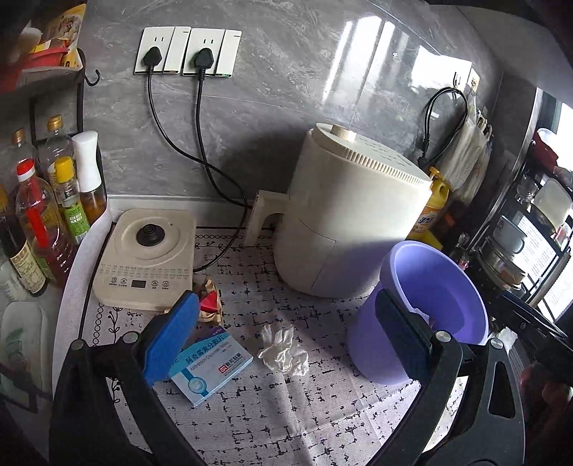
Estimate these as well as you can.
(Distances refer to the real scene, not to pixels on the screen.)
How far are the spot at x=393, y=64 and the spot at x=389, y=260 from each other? About 42.4 cm.
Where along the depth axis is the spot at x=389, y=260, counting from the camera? I'd estimate 24.3 cm.
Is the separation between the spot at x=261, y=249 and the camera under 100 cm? yes
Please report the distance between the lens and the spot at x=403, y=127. Approximately 44.9 cm.
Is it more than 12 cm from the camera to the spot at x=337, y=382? yes
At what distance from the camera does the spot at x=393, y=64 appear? Looks like 33.7 cm.
